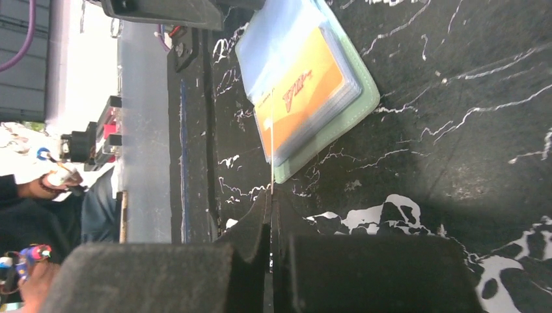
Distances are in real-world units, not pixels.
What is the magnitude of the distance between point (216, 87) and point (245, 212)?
0.503 feet

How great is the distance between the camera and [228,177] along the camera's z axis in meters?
0.30

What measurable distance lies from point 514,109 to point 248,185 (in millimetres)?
204

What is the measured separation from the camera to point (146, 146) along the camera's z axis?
0.55m

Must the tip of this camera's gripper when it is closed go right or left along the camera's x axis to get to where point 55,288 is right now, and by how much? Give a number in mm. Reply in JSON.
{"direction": "left", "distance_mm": 17}

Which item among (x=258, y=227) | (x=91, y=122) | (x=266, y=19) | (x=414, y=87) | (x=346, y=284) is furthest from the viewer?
(x=91, y=122)

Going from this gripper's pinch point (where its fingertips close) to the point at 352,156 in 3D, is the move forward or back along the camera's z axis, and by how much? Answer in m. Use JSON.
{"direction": "forward", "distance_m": 0.030}

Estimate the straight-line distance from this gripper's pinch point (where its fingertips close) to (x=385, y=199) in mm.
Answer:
71

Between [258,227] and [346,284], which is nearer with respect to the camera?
[346,284]

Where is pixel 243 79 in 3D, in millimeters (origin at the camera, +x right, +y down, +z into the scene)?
(-31, -76, 267)

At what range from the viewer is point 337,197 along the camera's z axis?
0.19m

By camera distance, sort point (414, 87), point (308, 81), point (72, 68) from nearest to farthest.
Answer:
point (414, 87), point (308, 81), point (72, 68)

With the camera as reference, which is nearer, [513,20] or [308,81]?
[513,20]

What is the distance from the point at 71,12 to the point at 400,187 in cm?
265.5

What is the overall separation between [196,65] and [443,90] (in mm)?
324

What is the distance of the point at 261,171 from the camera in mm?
255

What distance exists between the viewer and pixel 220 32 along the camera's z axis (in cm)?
32.8

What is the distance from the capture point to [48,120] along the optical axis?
184.4 cm

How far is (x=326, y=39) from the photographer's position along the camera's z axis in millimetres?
184

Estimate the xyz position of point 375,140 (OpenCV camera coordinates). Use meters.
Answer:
(0.059, -0.011, 0.167)

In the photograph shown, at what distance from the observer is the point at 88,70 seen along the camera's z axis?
2.01 meters

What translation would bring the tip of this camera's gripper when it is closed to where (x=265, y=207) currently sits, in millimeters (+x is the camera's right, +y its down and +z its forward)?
(3, 1, -36)

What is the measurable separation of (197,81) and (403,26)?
28.6 cm

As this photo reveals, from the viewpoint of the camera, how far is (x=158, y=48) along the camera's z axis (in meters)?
0.52

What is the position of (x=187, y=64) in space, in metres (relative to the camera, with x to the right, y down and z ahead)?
(-0.128, -0.136, 0.404)

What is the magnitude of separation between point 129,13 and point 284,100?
13.1 cm

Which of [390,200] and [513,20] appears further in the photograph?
[390,200]
